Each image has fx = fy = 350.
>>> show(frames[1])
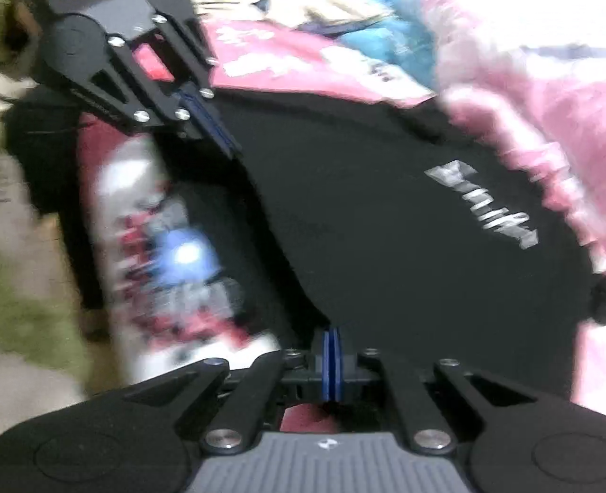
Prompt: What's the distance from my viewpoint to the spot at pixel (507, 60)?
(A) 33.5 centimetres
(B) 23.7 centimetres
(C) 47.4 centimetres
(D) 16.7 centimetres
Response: C

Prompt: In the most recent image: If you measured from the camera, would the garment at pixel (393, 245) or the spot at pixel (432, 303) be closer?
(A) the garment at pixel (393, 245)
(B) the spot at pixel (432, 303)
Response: B

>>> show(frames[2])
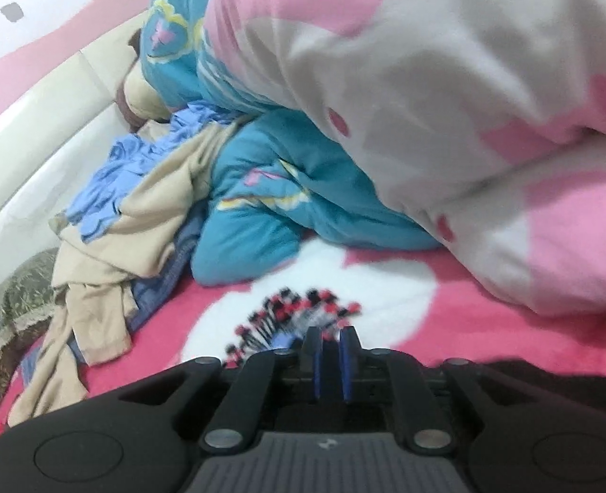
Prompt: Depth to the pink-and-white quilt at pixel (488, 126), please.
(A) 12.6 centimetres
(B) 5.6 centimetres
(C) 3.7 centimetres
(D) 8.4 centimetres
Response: A

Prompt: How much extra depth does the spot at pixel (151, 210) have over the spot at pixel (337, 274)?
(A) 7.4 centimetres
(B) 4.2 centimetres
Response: A

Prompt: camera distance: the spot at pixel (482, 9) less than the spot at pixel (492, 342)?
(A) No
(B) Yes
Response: B

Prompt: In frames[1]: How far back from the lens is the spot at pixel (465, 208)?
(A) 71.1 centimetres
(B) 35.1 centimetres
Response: B

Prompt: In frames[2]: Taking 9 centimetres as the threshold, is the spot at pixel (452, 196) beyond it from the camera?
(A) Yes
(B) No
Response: A

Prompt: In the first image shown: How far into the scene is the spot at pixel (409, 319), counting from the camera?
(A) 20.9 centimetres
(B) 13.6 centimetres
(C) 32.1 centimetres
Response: A

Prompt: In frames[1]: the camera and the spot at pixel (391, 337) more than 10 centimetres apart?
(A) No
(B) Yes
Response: B

